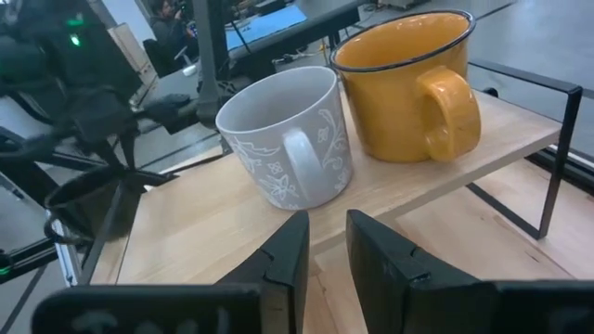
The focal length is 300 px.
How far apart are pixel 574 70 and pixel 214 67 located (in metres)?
2.45

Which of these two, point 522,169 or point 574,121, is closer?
point 574,121

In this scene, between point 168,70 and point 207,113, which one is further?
point 168,70

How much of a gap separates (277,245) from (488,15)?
383.5cm

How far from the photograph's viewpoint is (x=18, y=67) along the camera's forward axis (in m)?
0.33

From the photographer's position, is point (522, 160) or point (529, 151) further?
point (522, 160)

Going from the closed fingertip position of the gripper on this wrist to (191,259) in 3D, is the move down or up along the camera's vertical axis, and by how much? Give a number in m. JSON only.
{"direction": "down", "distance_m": 0.060}

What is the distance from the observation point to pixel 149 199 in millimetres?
365

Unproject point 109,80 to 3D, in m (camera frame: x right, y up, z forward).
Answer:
(-0.237, 0.111, 0.376)

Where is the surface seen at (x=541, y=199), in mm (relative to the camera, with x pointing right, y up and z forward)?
(288, -37, 350)

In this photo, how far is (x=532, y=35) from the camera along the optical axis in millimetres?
2438

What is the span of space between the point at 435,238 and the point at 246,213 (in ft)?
0.75

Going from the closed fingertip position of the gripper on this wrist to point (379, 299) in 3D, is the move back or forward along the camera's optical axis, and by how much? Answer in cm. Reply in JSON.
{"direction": "back", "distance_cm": 2.9}

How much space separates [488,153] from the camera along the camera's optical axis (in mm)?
240

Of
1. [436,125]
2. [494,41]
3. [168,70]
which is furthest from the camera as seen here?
[168,70]

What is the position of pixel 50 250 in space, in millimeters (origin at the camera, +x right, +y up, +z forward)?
(-505, -169, 611)

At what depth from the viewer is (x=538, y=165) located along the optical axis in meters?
0.39

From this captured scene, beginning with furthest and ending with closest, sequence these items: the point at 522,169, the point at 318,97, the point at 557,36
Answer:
the point at 557,36 > the point at 522,169 > the point at 318,97

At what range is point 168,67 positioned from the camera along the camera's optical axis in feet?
10.96

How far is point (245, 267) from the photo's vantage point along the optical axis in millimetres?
65

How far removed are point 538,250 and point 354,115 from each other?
0.24m

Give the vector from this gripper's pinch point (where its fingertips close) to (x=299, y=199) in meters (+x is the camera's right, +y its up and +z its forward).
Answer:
(-0.008, -0.007, 0.137)

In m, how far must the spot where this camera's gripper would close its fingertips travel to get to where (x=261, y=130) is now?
0.11

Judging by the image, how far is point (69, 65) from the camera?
34.9 centimetres

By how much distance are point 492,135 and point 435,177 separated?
2.55 inches

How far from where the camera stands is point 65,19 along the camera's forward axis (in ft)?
1.10

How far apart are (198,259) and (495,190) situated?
1.191 ft
